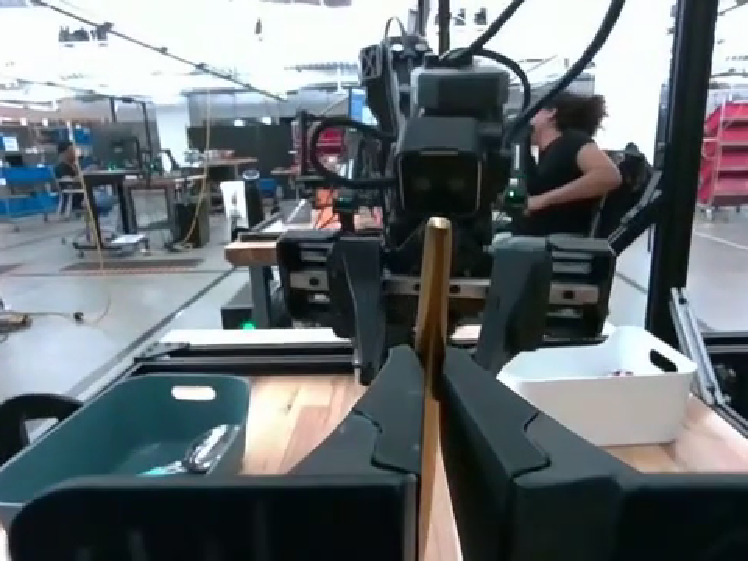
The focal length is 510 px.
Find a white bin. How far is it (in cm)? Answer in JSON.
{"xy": [620, 410], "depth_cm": 49.1}
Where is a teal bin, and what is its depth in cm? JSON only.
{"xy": [128, 433], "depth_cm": 51.6}
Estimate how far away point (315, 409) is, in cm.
61.2
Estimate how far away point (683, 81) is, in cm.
59.7
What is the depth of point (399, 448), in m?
0.063
